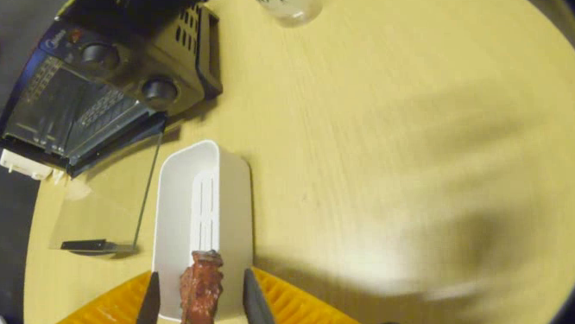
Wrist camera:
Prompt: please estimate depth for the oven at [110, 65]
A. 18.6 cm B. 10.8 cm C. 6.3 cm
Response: A

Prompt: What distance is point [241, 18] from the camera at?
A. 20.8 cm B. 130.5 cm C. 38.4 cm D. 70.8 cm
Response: C

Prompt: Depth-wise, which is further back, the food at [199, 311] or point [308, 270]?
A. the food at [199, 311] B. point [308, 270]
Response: B

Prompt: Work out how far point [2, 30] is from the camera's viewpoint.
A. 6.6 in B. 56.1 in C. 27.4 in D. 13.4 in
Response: D

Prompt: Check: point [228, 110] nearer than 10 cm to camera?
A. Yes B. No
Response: B

